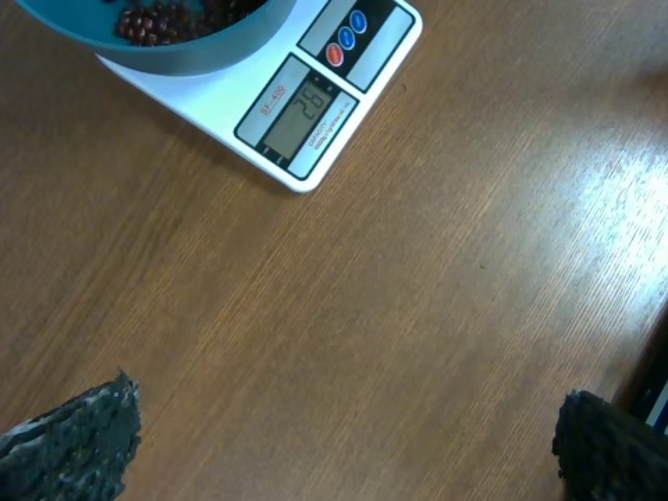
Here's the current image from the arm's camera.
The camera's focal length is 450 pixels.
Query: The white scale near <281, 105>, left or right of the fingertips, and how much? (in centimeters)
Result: left 4.8 centimeters
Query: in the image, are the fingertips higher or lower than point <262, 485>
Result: higher
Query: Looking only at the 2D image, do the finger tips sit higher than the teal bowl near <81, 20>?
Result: no
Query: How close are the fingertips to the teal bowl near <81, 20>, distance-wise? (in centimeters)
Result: 28.0 centimeters
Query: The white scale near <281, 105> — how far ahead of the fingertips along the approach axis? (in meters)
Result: 0.236 meters
